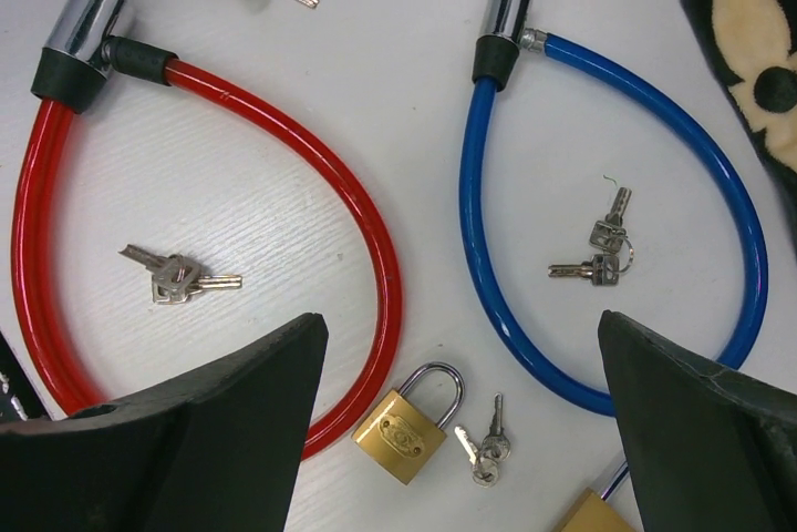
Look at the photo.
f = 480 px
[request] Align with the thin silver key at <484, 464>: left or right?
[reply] right
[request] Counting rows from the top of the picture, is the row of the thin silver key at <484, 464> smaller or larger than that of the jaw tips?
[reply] larger
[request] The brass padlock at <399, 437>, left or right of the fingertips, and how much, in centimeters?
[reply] left 3.1 centimeters
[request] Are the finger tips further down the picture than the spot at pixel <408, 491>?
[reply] no
